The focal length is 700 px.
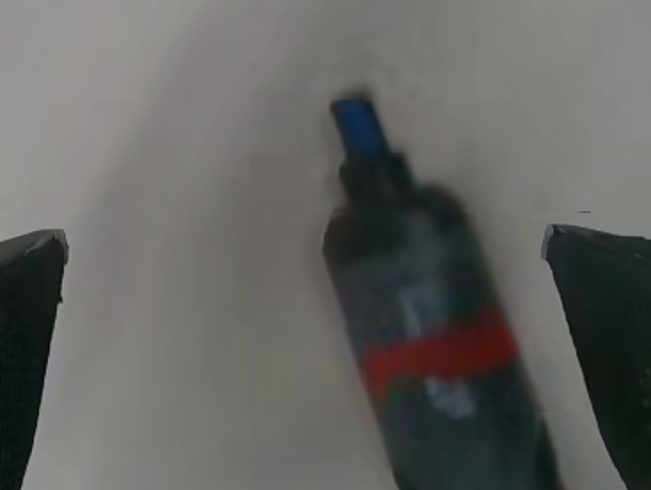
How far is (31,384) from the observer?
0.085 meters

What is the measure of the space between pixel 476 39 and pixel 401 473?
10.5 cm

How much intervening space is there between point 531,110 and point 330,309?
0.070m

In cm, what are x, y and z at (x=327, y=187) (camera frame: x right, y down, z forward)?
(0.0, -1.5, 18.0)

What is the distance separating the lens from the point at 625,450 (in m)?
0.088

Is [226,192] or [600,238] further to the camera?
[226,192]

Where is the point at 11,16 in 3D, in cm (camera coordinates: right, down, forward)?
(-9.2, -6.7, 19.3)

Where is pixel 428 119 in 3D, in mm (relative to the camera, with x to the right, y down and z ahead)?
(26, -32, 179)

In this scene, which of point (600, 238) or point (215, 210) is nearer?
point (600, 238)

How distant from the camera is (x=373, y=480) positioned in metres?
0.176

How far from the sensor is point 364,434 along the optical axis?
176mm

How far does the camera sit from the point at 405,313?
152 mm

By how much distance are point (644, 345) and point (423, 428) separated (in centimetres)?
7.7

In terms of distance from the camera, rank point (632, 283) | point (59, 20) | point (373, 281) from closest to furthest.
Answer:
point (632, 283), point (373, 281), point (59, 20)

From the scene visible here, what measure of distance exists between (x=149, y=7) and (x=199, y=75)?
0.083ft

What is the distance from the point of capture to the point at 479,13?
0.178 metres

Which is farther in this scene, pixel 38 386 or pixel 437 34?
pixel 437 34

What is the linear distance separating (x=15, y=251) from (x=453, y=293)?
0.094 metres

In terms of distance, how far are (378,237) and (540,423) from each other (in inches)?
2.02

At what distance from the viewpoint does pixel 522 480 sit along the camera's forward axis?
0.151m

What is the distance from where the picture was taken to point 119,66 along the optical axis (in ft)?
0.618

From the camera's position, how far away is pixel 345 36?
0.182 meters

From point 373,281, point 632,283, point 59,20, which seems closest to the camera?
point 632,283
